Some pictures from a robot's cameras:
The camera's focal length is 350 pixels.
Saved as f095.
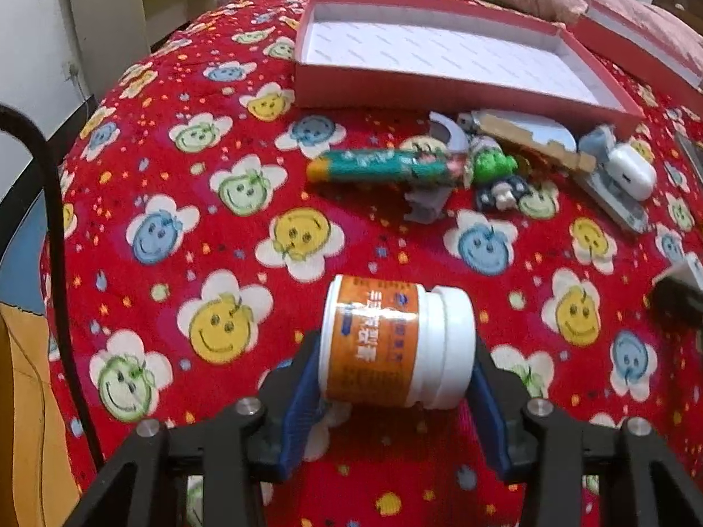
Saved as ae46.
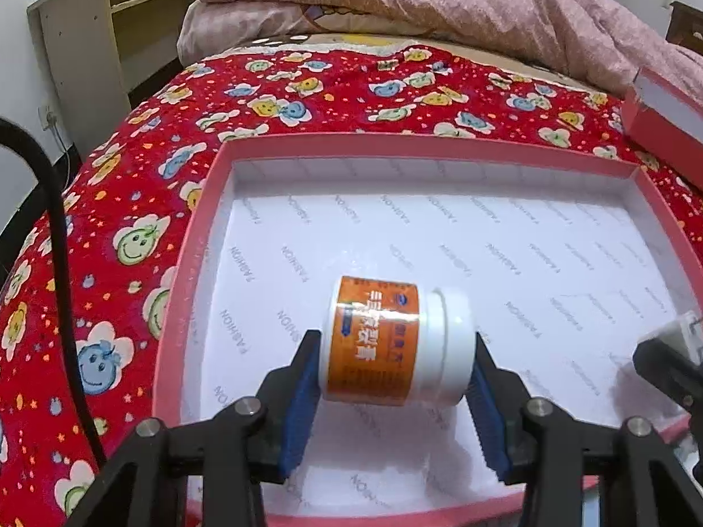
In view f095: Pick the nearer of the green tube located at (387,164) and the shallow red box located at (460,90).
The green tube.
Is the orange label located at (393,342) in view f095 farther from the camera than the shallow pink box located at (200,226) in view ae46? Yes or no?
No.
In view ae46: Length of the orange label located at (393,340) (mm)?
36 millimetres.
